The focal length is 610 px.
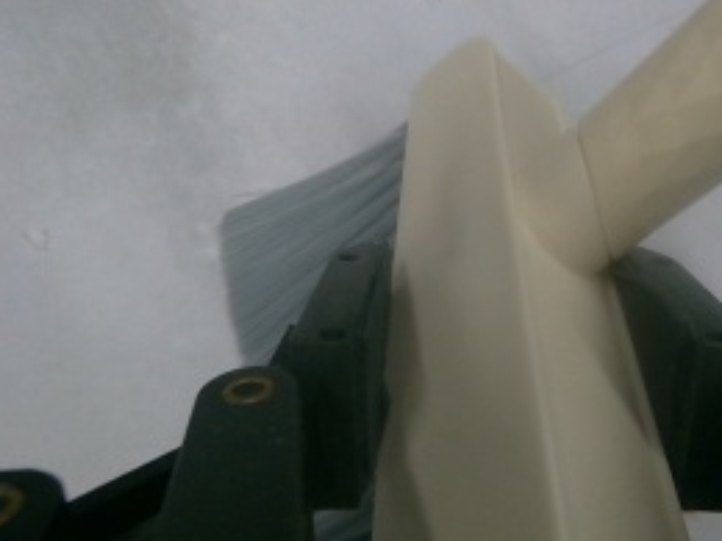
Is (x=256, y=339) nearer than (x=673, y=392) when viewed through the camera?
No

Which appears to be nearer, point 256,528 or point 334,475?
point 256,528

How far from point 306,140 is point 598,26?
0.108m

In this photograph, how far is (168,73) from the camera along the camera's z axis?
202mm

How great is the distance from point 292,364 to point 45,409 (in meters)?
0.119

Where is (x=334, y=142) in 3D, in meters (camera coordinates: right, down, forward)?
(-0.007, -0.039, 0.190)

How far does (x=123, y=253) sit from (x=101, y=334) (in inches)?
0.92

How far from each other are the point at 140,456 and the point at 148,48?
0.127 m

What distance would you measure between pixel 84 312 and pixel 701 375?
158 millimetres

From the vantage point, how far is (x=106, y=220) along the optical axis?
18.5 centimetres

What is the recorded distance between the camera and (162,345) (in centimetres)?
17.2

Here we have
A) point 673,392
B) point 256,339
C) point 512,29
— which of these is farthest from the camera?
point 512,29

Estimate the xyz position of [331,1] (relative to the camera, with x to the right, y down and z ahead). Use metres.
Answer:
(-0.009, -0.092, 0.209)

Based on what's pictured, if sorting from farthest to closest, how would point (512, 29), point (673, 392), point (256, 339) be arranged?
point (512, 29), point (256, 339), point (673, 392)

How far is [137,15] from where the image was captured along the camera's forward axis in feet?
0.690

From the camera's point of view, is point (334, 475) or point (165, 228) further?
point (165, 228)

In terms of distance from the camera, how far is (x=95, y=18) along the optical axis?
21.1cm

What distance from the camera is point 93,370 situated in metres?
0.171

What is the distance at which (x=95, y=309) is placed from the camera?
17.6 cm

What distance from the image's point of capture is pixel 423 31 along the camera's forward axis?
202mm

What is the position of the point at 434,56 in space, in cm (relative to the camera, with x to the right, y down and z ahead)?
(2.5, -7.1, 19.9)

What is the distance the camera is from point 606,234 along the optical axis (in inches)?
3.48

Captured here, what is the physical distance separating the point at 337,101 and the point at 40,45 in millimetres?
96
